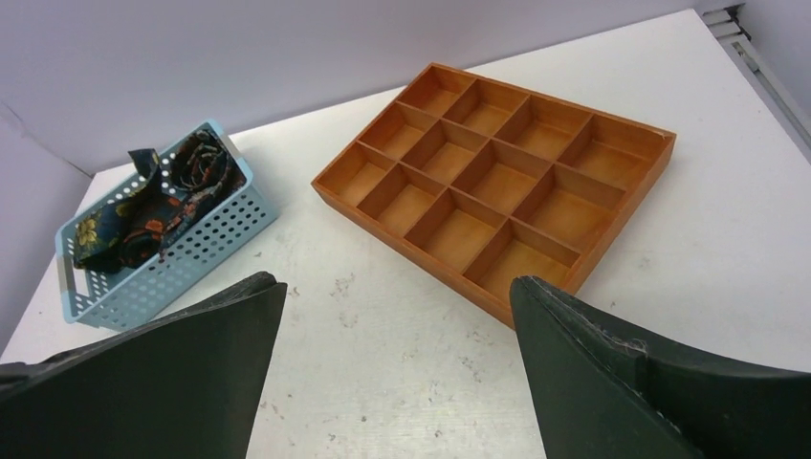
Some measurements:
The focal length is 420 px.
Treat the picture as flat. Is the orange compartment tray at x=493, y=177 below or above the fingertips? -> above
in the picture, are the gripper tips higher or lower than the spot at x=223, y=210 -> lower
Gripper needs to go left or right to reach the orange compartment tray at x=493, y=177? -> right
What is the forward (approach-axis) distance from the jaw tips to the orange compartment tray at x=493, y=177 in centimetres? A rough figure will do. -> 30
